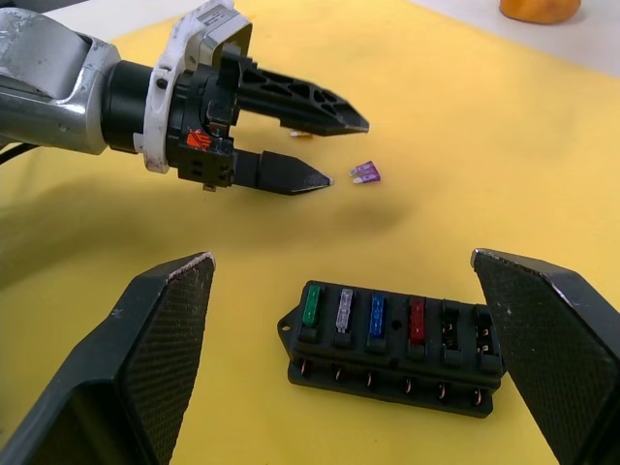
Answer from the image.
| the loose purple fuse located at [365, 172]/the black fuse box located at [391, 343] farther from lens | loose purple fuse |
